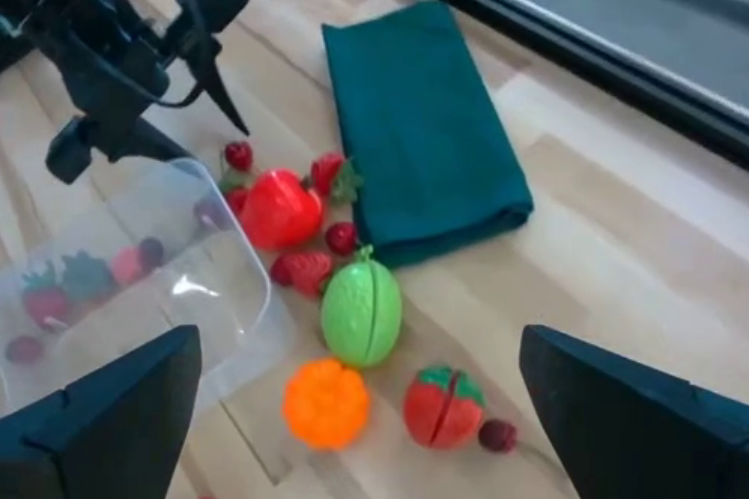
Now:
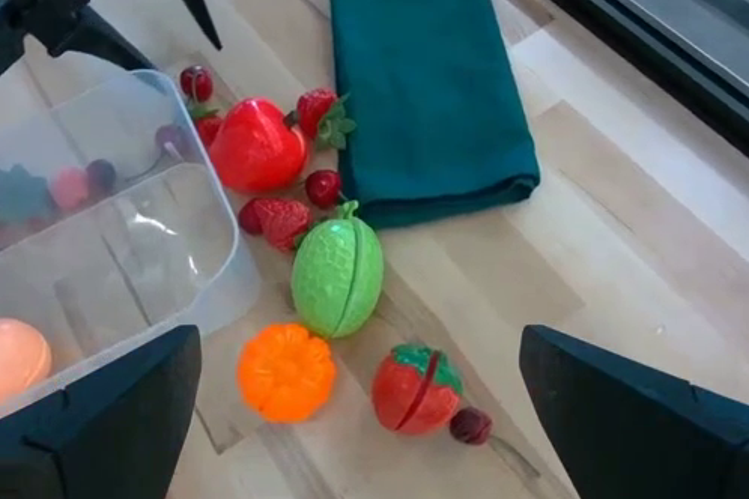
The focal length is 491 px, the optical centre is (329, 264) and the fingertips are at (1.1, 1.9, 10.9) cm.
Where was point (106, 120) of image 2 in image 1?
[151, 205]
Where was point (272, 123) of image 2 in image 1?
[291, 188]
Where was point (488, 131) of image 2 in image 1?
[479, 169]
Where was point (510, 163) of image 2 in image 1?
[503, 194]
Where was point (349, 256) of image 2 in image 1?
[368, 293]
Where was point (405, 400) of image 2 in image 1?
[432, 416]
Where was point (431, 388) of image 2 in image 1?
[453, 402]
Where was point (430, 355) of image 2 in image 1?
[452, 373]
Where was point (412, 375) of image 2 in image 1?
[436, 392]
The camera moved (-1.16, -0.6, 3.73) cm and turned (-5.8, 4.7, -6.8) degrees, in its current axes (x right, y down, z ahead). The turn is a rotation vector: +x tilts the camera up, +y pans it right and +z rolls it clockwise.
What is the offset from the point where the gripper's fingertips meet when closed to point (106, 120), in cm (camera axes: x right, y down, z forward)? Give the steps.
Same point in image 1: (151, 205)
Lens distortion: small
Without the rotation = (151, 205) rotated by (5.8, -4.7, 6.8) degrees = (112, 126)
Shift in x = 112 - 106 = 6 px, too small to triangulate
Depth by eye ≈ 29.0 cm
Right of the camera ≈ -13.4 cm
Down from the camera ≈ -8.5 cm
Offset = (right, down, depth) - fingertips = (-13.4, -8.5, 29.0) - (1.1, 1.9, 10.9) = (-14.5, -10.4, 18.1) cm
Is that point where the fingertips would close? no
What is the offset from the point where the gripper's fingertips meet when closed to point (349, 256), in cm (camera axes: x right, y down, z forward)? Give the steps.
Same point in image 1: (368, 293)
Lens distortion: small
Without the rotation = (368, 293) rotated by (5.8, -4.7, 6.8) degrees = (327, 245)
Shift in x = 327 - 349 = -22 px
Pixels from centre = 327 - 329 = -2 px
Depth = (focal length × move right - pixels from centre × move ahead) / shift = (491 × (-1.16) - (-2) × 3.73) / (-22) = (-569.56 - (-7.46)) / (-22) = -562.1 / (-22) = 25.6 cm
Right of the camera = (x - centre x) × depth / focal length = (349 - 329) × 25.6 / 491 = 1.0 cm
Down from the camera = (y - centre y) × depth / focal length = (256 - 264) × 25.6 / 491 = -0.4 cm
Offset = (right, down, depth) - fingertips = (1.0, -0.4, 25.6) - (1.1, 1.9, 10.9) = (-0.1, -2.3, 14.7) cm
Is that point where the fingertips would close? no
